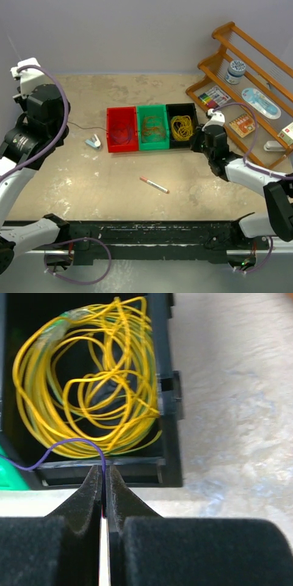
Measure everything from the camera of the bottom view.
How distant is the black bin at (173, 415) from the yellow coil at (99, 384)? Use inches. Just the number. 2.9
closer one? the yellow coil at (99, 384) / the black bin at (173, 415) black bin
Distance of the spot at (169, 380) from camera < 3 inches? No
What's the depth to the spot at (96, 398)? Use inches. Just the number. 8.7
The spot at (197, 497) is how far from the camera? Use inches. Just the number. 8.4
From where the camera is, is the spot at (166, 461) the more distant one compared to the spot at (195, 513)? No
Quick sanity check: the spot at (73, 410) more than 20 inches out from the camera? No
